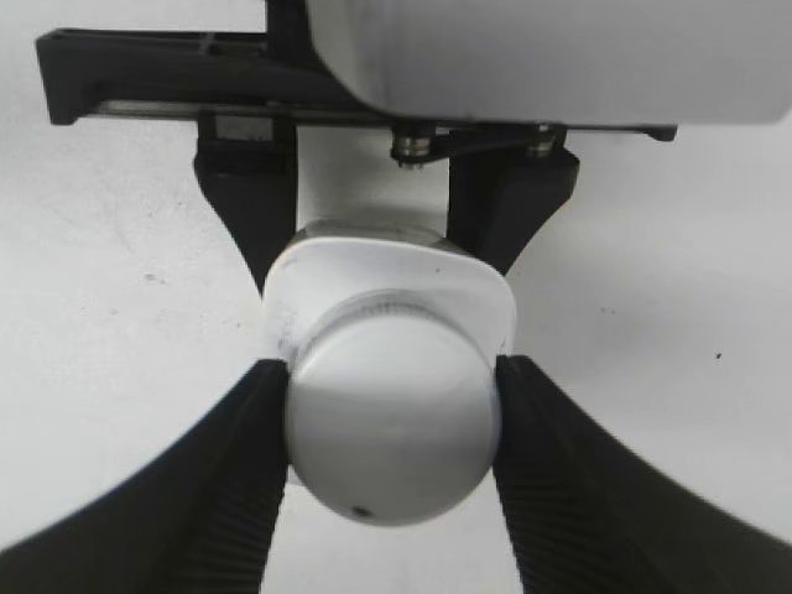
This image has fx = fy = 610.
Would the cap at (389,427) go between two walls 8 centimeters apart? Answer: yes
